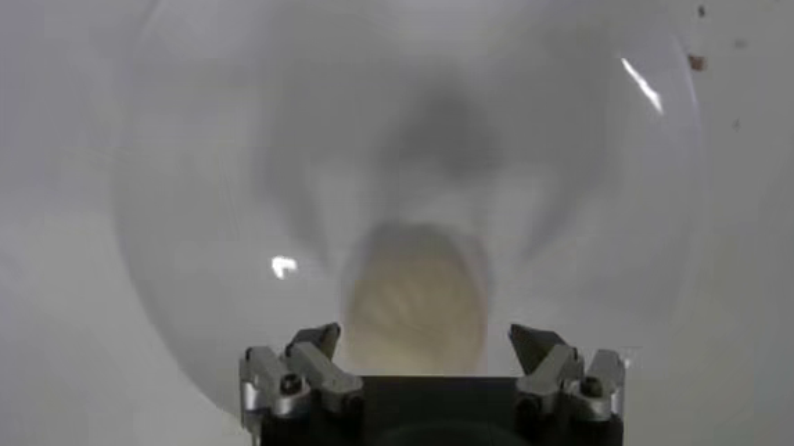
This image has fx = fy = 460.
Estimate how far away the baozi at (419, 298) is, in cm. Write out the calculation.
True span ≈ 8.1 cm
Opposite edges: (349, 298), (488, 298)
Span in the image = 488 − 349 = 139 px
Distance = focal length × true span ÷ span in the image = 460 × 8.1 ÷ 139 = 26.8 cm
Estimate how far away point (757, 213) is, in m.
0.28
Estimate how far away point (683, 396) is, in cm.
29.7
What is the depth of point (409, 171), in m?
0.26
